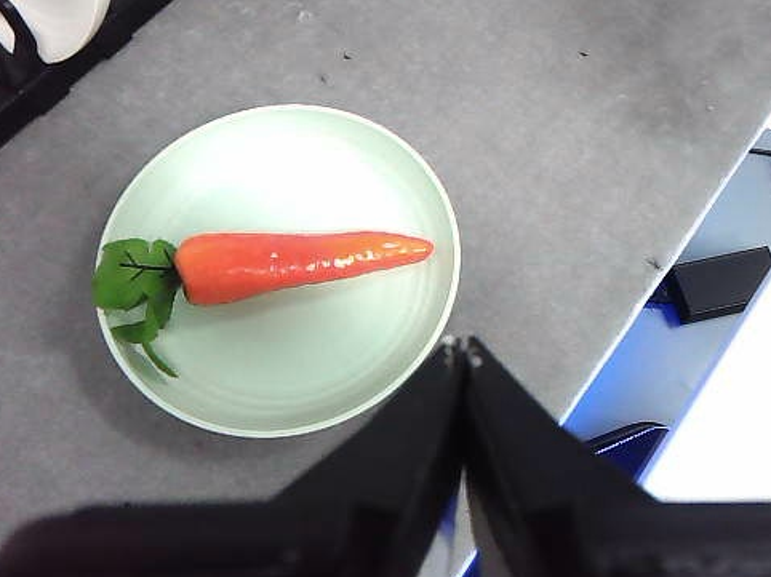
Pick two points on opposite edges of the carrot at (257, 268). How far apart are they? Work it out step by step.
Physical size: about 11.7 cm
Endpoints: (178, 269), (394, 267)
Apparent size = sqrt((394 - 178)^2 + (269 - 267)^2) = 216 px
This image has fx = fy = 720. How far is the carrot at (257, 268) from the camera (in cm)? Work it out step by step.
Distance from the camera = focal length * physical size / apparent size = 720 * 11.7 / 216 = 39.0 cm
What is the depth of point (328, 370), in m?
0.404
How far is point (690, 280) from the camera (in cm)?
122.4
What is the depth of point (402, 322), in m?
0.414
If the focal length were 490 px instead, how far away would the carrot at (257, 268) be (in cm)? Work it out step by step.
Distance from the camera = focal length * physical size / apparent size = 490 * 11.7 / 216 = 26.5 cm
